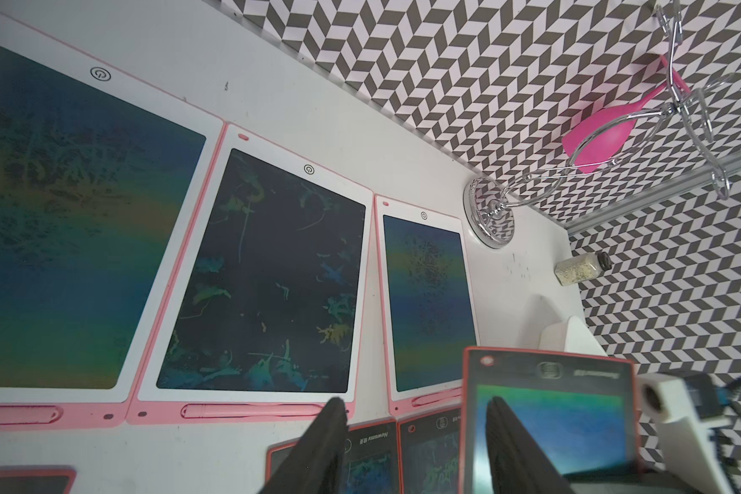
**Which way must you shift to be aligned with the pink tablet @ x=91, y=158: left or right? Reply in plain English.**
Easy: left.

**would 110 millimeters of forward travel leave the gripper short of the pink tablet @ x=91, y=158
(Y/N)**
Y

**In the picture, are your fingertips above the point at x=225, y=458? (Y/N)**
Y.

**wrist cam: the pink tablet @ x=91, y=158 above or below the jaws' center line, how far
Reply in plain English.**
Just 45 millimeters up.

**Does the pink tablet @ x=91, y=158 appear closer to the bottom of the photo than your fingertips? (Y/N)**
N.

